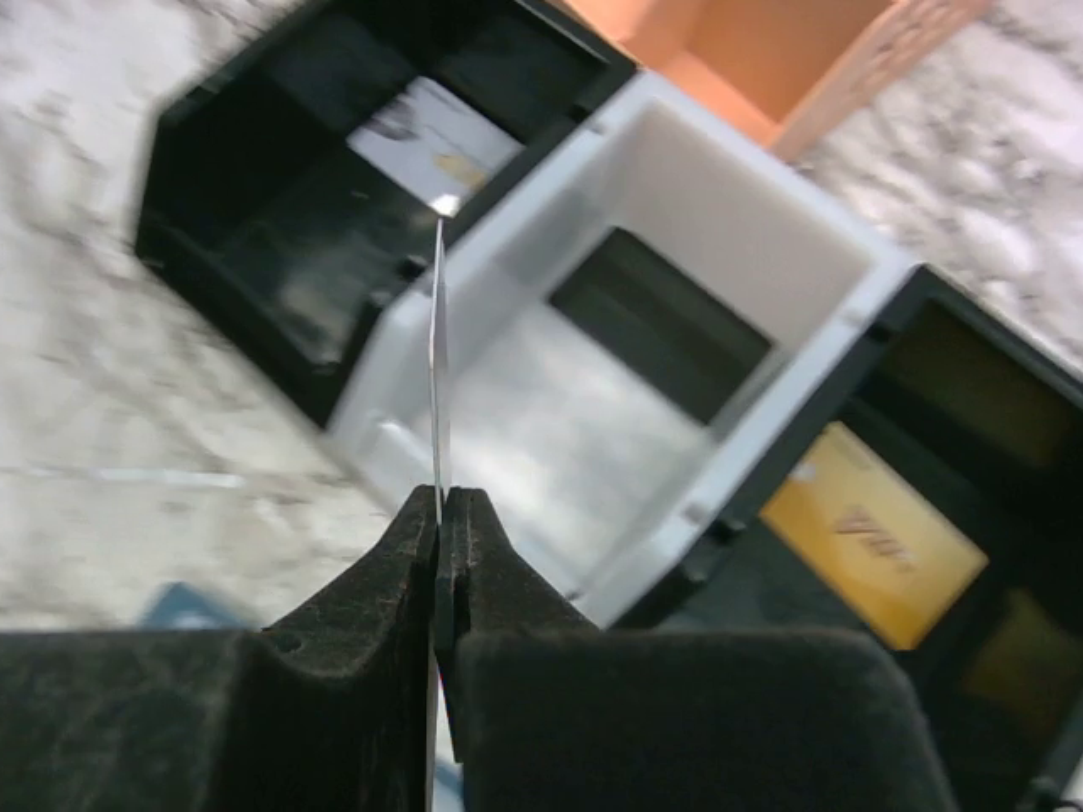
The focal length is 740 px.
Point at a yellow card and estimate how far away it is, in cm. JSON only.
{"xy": [868, 533], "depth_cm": 29.5}
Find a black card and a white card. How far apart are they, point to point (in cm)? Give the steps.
Black card: pixel (657, 322), depth ~ 32.5 cm
White card: pixel (434, 144), depth ~ 35.1 cm
Offset across the image ~ 13.4 cm
Depth offset = 35.1 - 32.5 = 2.6 cm
Total distance = sqrt(offset across the image**2 + depth offset**2) = sqrt(13.4**2 + 2.6**2) = 13.6 cm
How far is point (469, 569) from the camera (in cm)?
9.9
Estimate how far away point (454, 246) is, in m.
0.25
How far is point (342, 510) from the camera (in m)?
0.30
